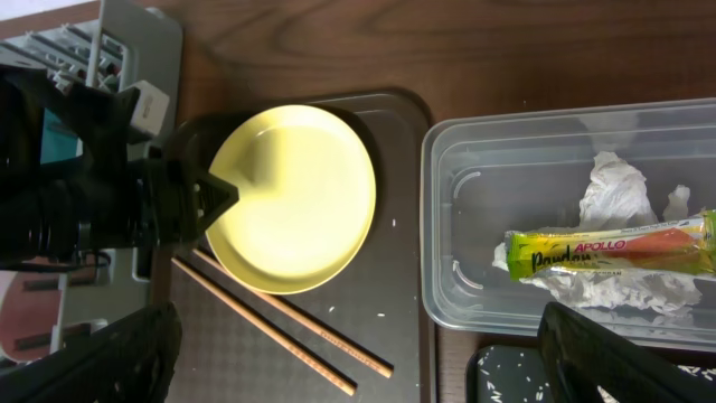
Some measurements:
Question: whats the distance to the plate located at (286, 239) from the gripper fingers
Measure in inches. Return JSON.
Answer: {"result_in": 11.0}

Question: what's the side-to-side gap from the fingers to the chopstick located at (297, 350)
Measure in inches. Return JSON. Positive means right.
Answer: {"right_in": -2.2}

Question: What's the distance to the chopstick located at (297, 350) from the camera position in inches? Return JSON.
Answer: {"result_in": 13.6}

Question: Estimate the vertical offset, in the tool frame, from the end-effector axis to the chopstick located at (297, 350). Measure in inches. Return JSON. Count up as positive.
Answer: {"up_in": -8.0}

